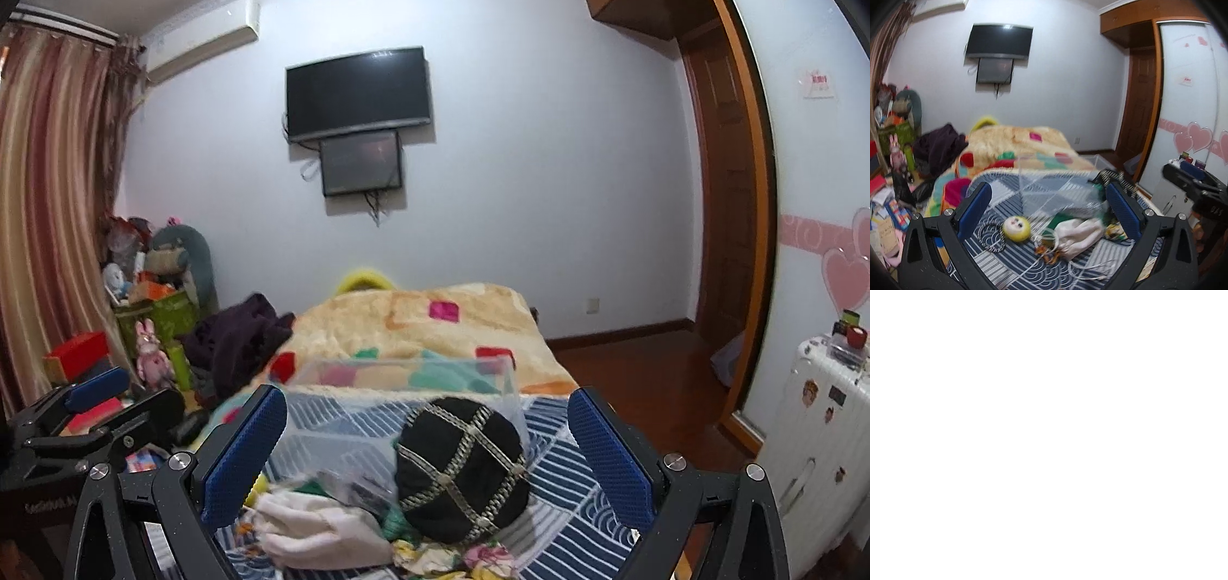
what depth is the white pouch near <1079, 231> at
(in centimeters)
16.8 cm

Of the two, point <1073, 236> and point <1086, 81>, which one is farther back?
point <1086, 81>

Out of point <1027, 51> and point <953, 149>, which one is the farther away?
point <1027, 51>

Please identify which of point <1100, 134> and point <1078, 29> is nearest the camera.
point <1078, 29>

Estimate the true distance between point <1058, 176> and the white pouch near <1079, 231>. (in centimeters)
24.9 cm

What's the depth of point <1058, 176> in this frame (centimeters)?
41.5 cm

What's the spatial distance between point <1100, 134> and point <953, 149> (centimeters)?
210.7 cm

